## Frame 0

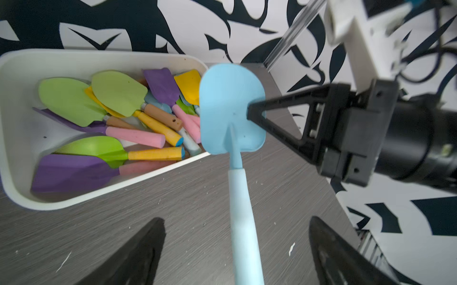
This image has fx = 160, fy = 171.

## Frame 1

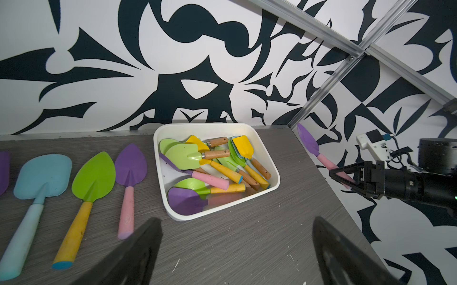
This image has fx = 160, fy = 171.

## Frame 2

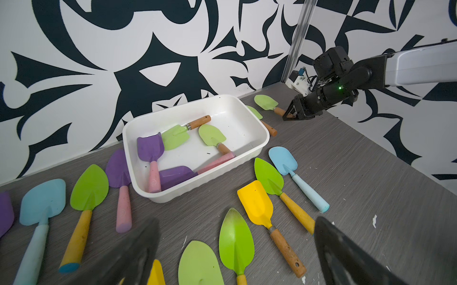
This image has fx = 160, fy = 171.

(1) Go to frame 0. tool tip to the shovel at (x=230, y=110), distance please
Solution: 9.9 centimetres
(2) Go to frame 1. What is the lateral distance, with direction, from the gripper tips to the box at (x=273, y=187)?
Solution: right by 12.1 centimetres
